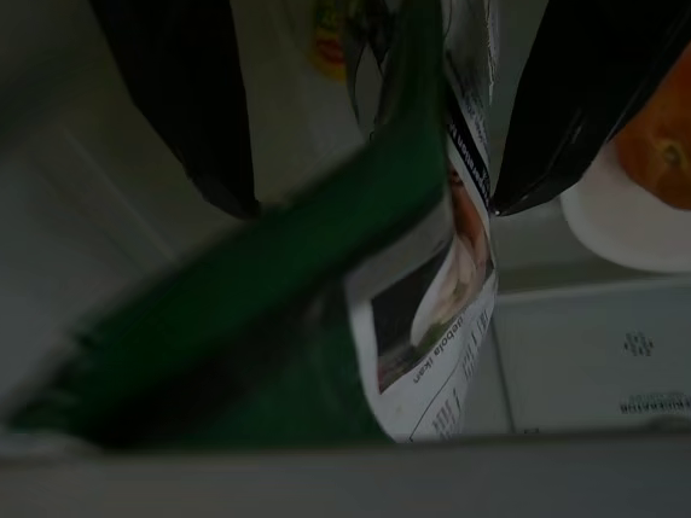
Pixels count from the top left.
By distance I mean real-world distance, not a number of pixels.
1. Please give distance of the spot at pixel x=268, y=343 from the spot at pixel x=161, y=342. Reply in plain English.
Around 1.5 cm.
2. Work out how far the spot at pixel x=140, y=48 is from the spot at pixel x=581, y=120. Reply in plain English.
Close to 6.5 cm.
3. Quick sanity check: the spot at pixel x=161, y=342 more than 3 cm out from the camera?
yes
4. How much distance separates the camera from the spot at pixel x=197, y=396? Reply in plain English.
Looks like 6.0 cm.
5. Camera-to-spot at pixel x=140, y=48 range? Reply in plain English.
Looks like 6.4 cm.
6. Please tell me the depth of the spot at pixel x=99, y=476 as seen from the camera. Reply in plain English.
That's 5.5 cm.
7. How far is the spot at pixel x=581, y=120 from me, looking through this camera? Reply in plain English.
7.4 cm, roughly.
